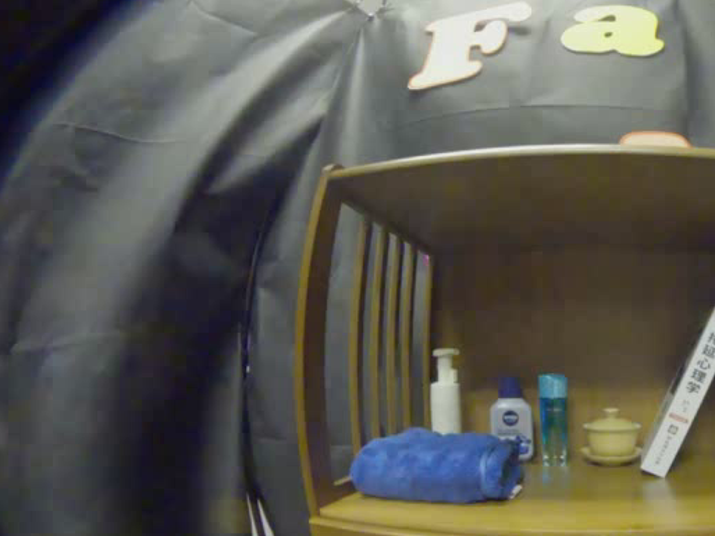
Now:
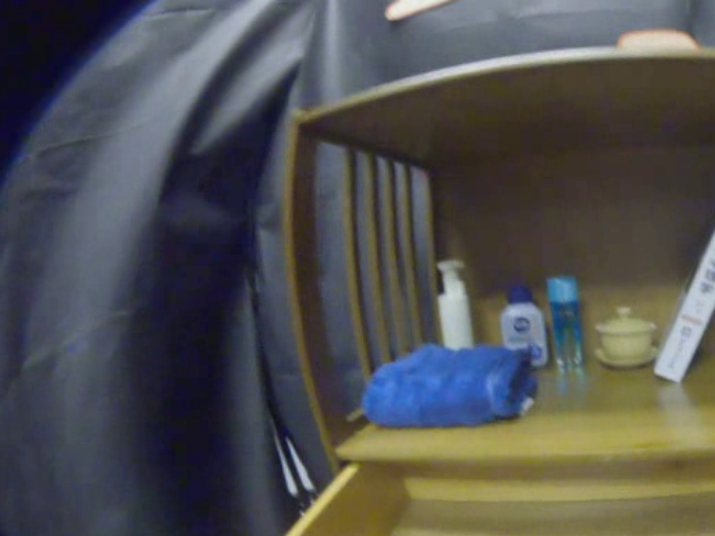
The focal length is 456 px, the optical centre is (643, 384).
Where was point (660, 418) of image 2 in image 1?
[646, 505]
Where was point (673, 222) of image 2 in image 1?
[663, 323]
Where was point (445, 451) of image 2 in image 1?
[434, 526]
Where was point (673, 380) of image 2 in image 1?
[659, 475]
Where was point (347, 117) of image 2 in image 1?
[367, 182]
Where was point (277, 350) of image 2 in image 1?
[265, 410]
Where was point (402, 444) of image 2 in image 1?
[389, 514]
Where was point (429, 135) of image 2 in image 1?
[437, 217]
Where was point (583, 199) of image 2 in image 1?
[577, 297]
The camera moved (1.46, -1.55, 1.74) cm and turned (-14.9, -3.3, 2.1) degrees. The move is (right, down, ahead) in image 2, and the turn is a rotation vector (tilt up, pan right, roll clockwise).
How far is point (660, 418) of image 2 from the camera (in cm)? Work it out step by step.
In image 1: (646, 505)
Lens distortion: too large to triangulate
Estimated depth ≈ 41.8 cm
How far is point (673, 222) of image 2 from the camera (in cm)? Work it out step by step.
In image 1: (663, 323)
Lens distortion: too large to triangulate
Estimated depth ≈ 61.8 cm
